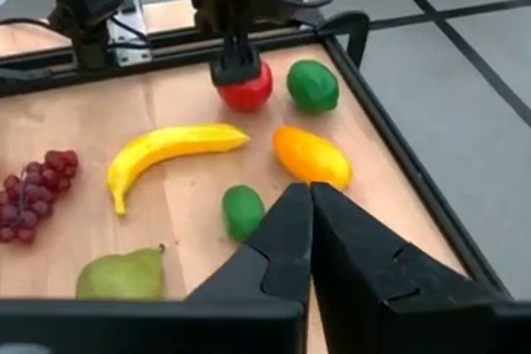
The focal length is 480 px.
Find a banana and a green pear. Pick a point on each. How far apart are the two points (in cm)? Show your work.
Banana: at (167, 143), depth ≈ 60.4 cm
Green pear: at (118, 276), depth ≈ 43.7 cm
Gap across the image ≈ 11.5 cm
Depth gap = 60.4 − 43.7 = 16.7 cm
Distance = √(gap across the image² + depth gap²) = √(11.5² + 16.7²) = 20.3 cm
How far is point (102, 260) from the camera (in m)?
0.450
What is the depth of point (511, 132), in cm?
183.7
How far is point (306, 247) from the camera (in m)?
0.072
